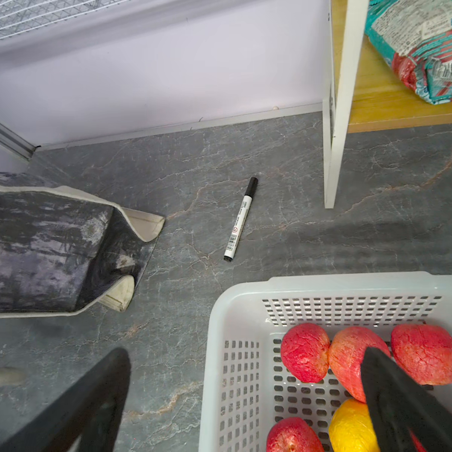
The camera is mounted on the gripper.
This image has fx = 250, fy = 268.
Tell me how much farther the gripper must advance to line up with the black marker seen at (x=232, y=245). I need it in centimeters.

Approximately 26.3cm

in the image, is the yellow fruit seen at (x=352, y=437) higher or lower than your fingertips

Lower

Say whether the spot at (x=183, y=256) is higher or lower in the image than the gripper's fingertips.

Higher

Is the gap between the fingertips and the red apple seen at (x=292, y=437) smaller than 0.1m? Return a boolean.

False

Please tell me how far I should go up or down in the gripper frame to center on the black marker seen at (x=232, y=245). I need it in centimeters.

Down 12.0cm

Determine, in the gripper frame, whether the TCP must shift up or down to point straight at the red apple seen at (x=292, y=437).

Down

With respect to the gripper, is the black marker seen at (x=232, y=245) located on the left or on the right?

Left

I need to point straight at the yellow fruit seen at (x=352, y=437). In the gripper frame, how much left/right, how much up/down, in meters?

Right 0.098m / down 0.178m

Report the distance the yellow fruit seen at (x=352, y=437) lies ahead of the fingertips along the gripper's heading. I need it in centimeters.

Approximately 5.7cm

